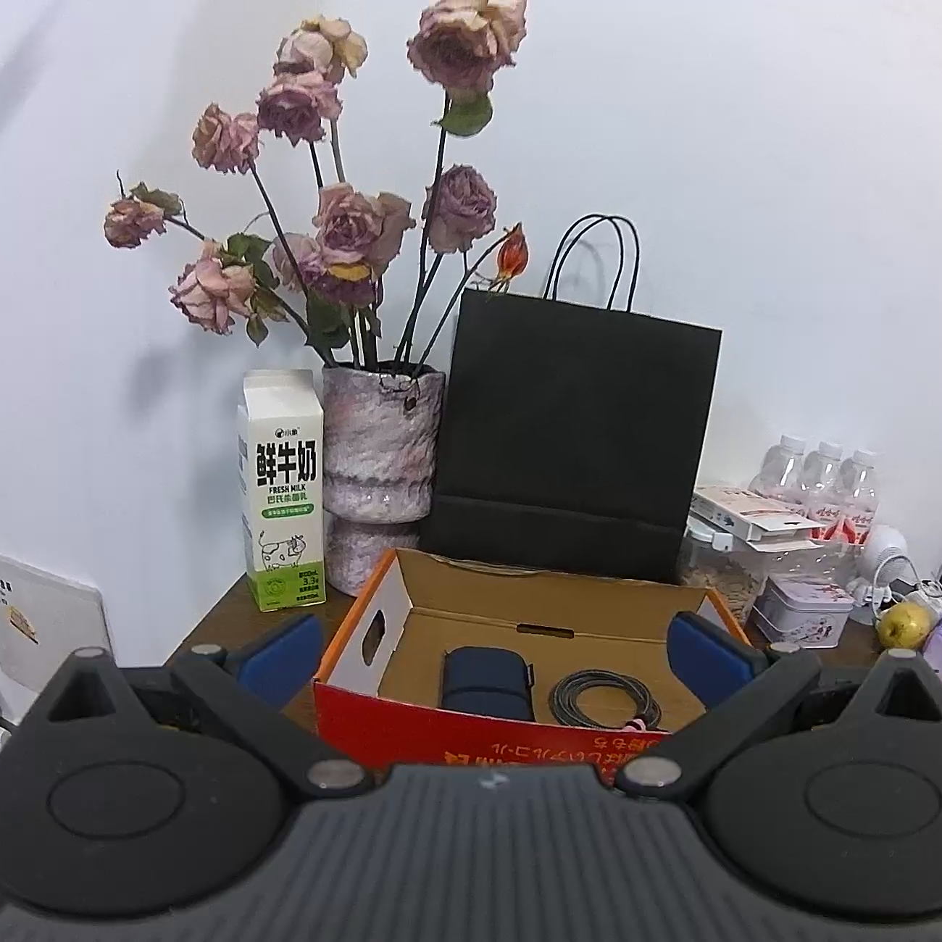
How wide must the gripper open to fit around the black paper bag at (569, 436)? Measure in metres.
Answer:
0.253 m
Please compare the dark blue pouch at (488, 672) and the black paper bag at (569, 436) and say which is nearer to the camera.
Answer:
the dark blue pouch
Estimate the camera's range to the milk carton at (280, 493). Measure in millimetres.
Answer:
476 mm
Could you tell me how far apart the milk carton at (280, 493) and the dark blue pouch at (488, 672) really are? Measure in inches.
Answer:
9.7 in
